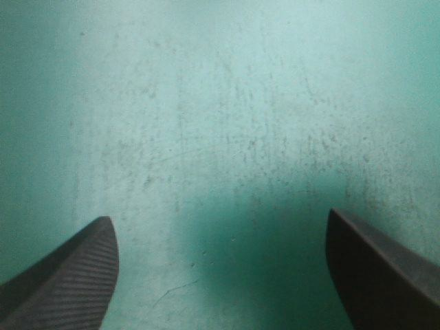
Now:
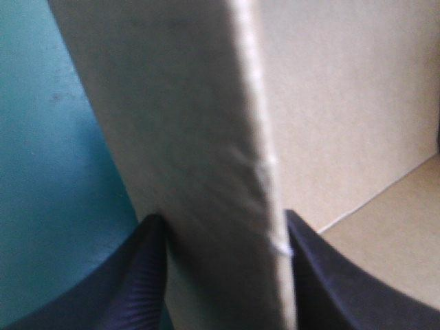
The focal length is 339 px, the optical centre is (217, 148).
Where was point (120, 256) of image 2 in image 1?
on the gripper
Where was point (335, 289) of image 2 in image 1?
on the gripper
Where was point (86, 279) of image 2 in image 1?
on the gripper
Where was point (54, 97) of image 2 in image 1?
[153, 181]
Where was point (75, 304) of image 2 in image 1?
on the gripper
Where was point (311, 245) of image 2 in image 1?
on the gripper
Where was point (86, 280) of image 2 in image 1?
on the gripper
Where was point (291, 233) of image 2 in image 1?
on the gripper
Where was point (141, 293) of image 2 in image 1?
on the gripper
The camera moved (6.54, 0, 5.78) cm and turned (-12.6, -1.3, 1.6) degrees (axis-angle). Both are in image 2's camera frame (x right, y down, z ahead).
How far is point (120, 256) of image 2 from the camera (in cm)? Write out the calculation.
Same point in image 1: it moves with the camera, so can't triangulate
Depth by eye ≈ 8.8 cm
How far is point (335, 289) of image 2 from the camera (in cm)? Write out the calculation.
Same point in image 1: it moves with the camera, so can't triangulate
Depth by eye ≈ 7.1 cm
